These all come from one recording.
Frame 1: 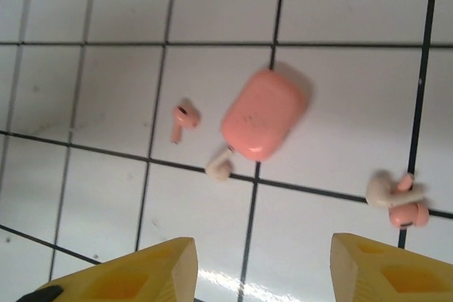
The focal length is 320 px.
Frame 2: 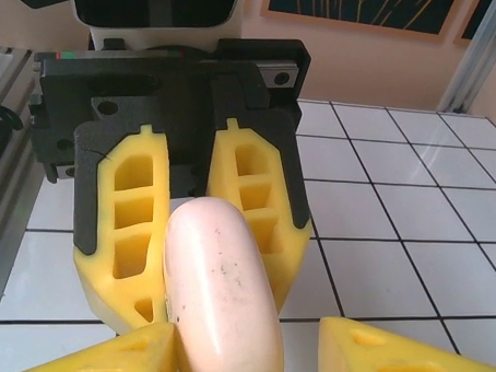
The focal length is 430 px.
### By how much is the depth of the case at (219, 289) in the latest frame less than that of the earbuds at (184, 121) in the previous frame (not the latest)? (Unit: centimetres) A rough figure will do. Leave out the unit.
16

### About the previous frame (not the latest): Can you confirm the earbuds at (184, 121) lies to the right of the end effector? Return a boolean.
false

